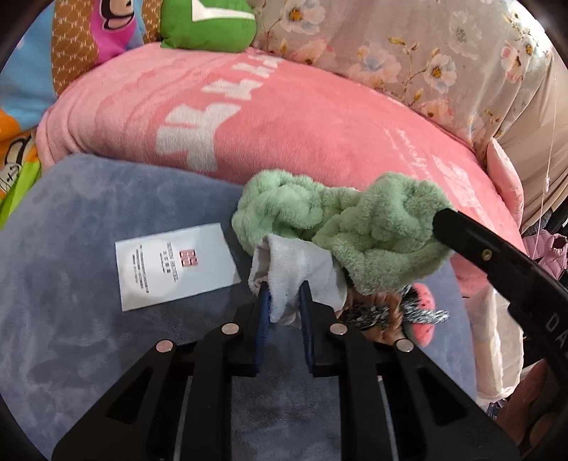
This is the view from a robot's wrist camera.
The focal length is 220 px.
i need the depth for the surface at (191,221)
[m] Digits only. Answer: 0.210
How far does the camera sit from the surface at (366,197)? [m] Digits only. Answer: 0.118
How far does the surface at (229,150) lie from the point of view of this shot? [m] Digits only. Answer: 0.242
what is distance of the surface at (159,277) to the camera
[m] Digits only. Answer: 0.165
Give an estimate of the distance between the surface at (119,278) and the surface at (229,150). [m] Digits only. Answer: 0.185
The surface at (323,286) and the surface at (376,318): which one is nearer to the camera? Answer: surface at (323,286)
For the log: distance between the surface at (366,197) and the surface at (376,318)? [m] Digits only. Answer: 0.115
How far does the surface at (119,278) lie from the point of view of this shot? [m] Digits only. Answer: 0.150
